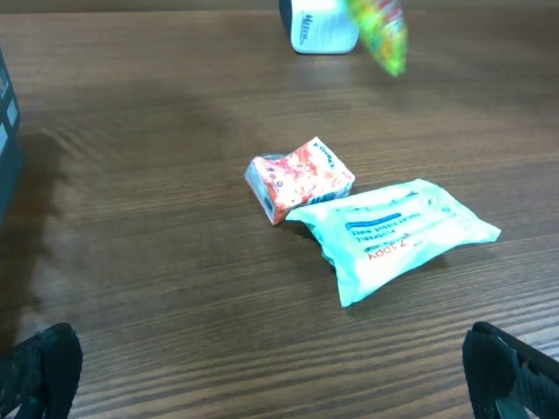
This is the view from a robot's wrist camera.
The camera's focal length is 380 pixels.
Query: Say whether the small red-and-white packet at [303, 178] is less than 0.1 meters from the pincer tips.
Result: no
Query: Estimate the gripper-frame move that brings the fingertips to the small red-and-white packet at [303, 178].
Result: right 0.020 meters; down 0.034 meters; forward 0.197 meters
